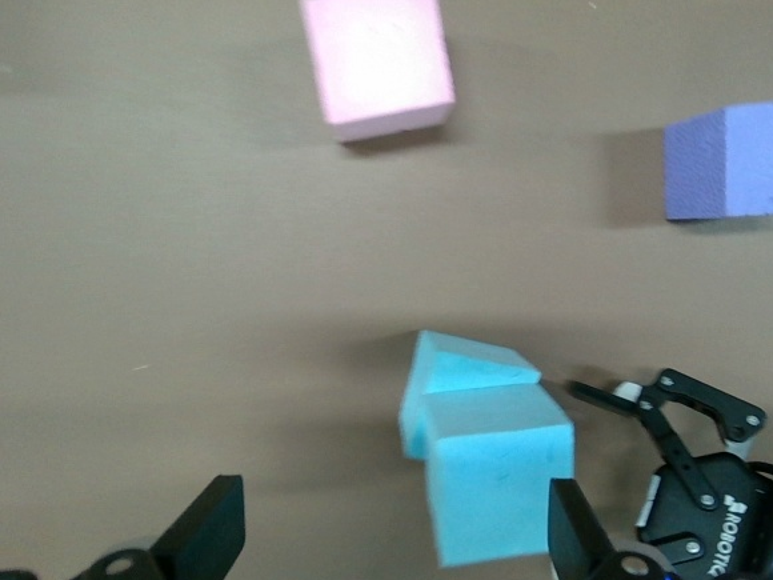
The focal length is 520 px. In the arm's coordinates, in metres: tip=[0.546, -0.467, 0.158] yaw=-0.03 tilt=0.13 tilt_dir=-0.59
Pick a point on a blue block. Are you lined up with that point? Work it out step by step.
Blue block: pixel (753, 158)
Where the gripper would land: (385, 353)
Error right in the image ~ 0.194 m
Error up in the image ~ 0.112 m
Image right, in the arm's axes = (cos(yaw), sin(yaw)) = (cos(-0.03), sin(-0.03)) = (1.000, -0.030)
Image up, in the arm's axes = (-sin(yaw), cos(yaw)) = (0.030, 1.000)
Move = error right * image right + error up * image up = 0.194 * (1.000, -0.030) + 0.112 * (0.030, 1.000) = (0.197, 0.106) m
Target = tip + move = (0.546, -0.467) + (0.197, 0.106) = (0.743, -0.361) m
Distance to move = sqrt(0.197**2 + 0.106**2) = 0.224 m
Lined up (within 0.02 m)? 0.224 >= 0.02, so no
